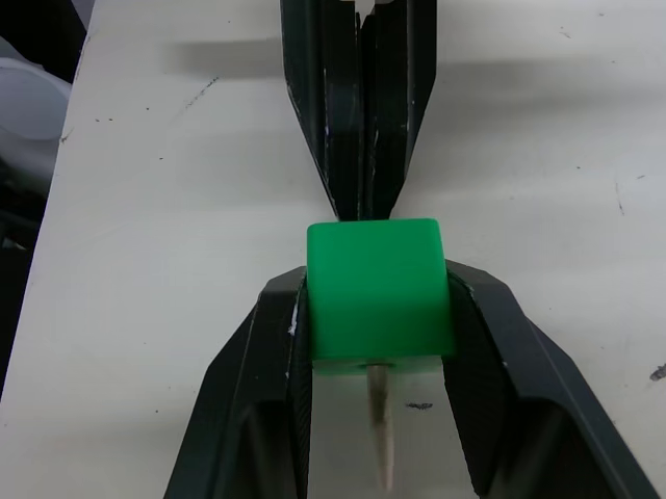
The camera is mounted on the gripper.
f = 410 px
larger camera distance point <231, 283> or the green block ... point <231, 283>
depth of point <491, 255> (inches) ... 4.1
